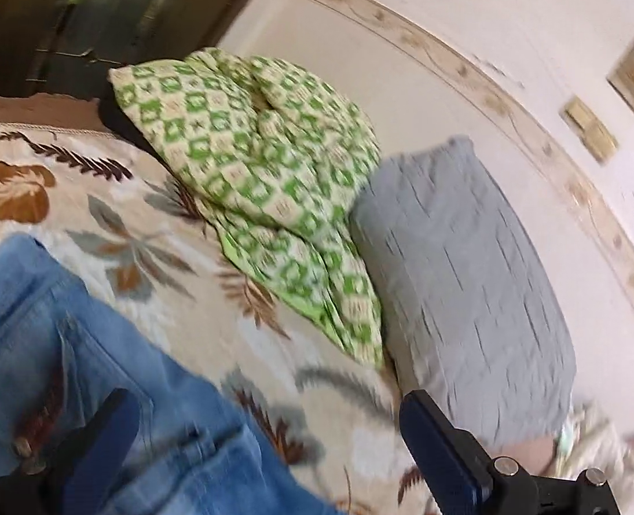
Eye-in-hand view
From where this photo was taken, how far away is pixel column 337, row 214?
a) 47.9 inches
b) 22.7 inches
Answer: b) 22.7 inches
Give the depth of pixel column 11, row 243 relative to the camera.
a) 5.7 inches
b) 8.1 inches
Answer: b) 8.1 inches
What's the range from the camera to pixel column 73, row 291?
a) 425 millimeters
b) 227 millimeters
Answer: b) 227 millimeters
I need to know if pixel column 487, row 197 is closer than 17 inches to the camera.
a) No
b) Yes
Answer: a) No
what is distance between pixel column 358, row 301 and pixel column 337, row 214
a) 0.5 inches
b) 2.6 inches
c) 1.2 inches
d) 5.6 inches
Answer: d) 5.6 inches
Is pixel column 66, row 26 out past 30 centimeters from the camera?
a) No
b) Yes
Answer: b) Yes
